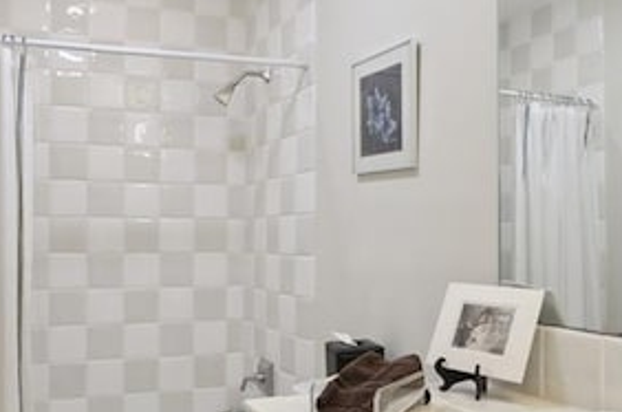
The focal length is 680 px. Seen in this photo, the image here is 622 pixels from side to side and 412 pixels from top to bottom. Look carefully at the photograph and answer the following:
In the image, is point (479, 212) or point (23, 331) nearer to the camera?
point (479, 212)

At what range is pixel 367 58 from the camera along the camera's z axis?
7.00 feet

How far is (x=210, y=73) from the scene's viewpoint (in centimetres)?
314

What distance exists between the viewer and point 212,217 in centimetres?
312

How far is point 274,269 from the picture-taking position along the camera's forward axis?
2828 mm

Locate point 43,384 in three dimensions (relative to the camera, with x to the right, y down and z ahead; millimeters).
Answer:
(-1114, 746, 2775)

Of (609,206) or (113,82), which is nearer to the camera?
(609,206)

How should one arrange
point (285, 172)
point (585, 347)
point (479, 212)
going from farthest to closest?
point (285, 172) > point (479, 212) > point (585, 347)

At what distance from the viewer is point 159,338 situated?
2983 mm

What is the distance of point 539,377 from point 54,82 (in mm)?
2318

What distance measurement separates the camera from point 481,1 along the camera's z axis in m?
1.66

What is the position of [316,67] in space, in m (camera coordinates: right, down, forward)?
(0.02, -0.50, 2.51)

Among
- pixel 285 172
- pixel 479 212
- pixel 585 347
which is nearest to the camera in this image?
pixel 585 347

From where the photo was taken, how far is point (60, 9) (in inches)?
116

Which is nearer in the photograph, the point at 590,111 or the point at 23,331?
the point at 590,111

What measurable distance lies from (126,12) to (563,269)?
2.30 metres

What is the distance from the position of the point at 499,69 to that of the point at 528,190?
0.95ft

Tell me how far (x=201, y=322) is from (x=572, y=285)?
199 cm

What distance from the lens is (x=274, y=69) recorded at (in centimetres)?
285

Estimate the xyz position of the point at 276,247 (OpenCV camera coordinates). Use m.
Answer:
(-0.14, 0.18, 2.81)

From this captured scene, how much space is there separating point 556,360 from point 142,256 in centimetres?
202

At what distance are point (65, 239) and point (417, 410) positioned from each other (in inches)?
79.0

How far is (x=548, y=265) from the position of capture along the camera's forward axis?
146 cm
